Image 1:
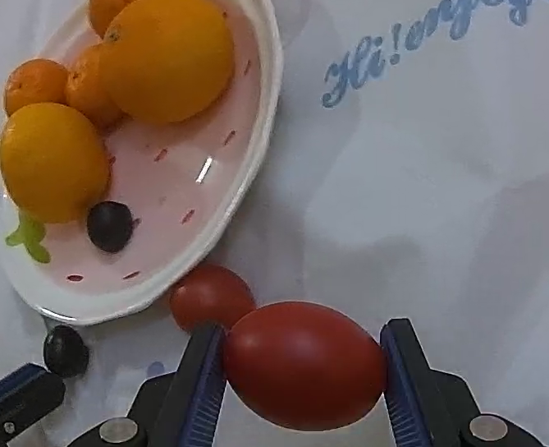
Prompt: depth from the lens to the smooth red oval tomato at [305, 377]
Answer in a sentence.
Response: The range from the camera to the smooth red oval tomato at [305, 377] is 10 centimetres.

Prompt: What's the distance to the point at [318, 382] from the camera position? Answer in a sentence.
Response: The estimated depth of the point at [318, 382] from the camera is 10 centimetres.

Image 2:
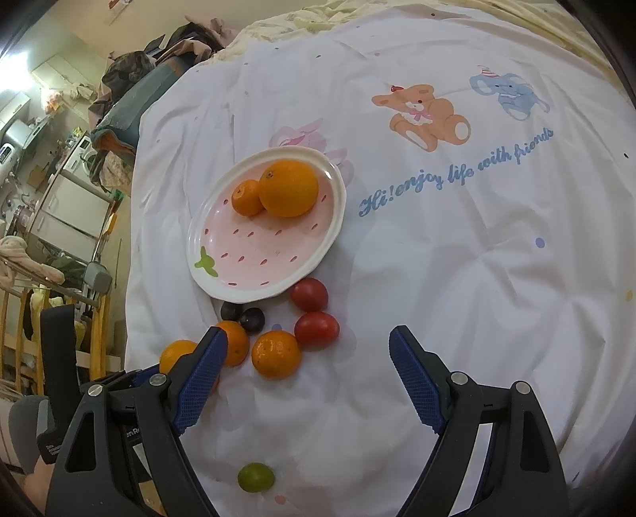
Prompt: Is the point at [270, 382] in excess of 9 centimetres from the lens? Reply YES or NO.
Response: YES.

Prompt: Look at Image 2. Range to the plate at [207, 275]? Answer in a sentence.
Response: Looking through the camera, the plate at [207, 275] is about 26 centimetres away.

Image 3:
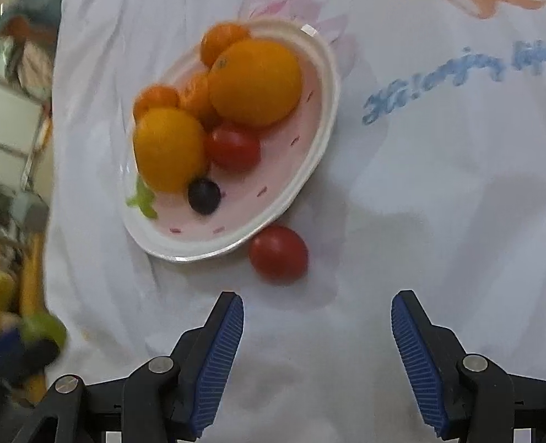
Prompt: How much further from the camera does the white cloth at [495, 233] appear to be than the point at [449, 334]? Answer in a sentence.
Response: The distance from the camera to the white cloth at [495, 233] exceeds that to the point at [449, 334] by 4 centimetres.

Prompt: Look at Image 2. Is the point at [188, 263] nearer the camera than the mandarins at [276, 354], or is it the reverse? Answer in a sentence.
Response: Of the point at [188, 263] and the mandarins at [276, 354], the one in front from the camera's view is the mandarins at [276, 354].

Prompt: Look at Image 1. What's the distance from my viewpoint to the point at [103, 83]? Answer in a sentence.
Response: The distance between the lens and the point at [103, 83] is 22 centimetres.

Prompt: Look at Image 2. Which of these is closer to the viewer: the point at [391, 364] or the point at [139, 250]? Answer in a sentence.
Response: Checking the point at [391, 364] against the point at [139, 250], the one with less depth is the point at [391, 364].

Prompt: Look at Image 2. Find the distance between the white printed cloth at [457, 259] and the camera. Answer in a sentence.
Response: The range from the camera to the white printed cloth at [457, 259] is 18 centimetres.

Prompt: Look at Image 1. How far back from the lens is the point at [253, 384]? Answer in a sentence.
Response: From the lens, the point at [253, 384] is about 11 centimetres away.

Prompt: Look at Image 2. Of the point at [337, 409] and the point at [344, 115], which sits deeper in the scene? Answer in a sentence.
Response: In terms of distance to the camera, between the point at [337, 409] and the point at [344, 115] the larger belongs to the point at [344, 115].

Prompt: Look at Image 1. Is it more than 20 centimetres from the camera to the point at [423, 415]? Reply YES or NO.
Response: NO.

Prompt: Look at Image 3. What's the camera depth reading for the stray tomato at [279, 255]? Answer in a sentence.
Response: The z-distance from the camera to the stray tomato at [279, 255] is 18 centimetres.

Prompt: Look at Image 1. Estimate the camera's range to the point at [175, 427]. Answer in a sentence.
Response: Looking through the camera, the point at [175, 427] is about 8 centimetres away.

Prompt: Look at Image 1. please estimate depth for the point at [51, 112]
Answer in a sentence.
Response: From where the picture was taken, the point at [51, 112] is about 22 centimetres away.

